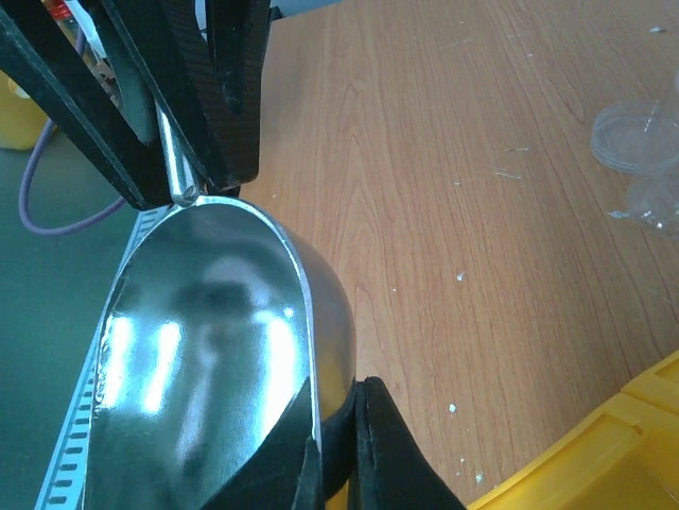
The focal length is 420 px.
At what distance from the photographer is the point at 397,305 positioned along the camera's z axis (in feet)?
1.03

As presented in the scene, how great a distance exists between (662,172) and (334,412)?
1.142 ft

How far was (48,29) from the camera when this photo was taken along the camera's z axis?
83 mm

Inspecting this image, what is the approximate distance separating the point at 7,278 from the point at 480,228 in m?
0.51

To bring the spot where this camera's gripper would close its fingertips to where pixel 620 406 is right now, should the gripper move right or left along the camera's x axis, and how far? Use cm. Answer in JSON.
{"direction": "right", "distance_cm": 14.0}

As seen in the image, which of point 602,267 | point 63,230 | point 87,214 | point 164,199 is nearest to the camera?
point 164,199

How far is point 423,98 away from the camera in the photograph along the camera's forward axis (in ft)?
1.40

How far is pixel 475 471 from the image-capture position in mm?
243

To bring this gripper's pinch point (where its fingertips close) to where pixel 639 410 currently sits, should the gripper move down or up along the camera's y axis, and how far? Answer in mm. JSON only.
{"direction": "down", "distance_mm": 41}

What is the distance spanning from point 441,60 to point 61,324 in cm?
48.1

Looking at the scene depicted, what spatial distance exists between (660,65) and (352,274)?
0.33 meters

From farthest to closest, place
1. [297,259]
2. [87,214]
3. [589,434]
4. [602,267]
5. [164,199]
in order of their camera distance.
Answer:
[87,214] → [602,267] → [589,434] → [164,199] → [297,259]

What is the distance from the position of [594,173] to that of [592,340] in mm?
139

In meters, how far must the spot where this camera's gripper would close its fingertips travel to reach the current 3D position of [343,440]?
0.02

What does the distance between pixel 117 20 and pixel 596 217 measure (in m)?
0.33

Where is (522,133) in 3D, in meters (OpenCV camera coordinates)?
(0.161, -0.107, 0.364)

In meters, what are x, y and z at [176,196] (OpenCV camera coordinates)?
(-0.036, -0.013, 0.091)

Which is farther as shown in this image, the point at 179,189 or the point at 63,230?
the point at 63,230

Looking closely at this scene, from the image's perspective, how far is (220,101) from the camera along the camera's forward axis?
8.7 centimetres

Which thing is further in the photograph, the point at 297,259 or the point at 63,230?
the point at 63,230

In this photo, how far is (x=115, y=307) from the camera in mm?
107

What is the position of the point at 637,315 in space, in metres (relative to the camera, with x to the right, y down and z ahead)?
(0.188, 0.039, 0.261)

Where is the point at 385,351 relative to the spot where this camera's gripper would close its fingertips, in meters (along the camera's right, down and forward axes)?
(0.031, 0.035, 0.202)

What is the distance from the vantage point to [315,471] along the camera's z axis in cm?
6.2

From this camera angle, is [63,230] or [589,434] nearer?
[589,434]

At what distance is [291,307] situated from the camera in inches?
4.10

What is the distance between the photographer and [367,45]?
50.6 centimetres
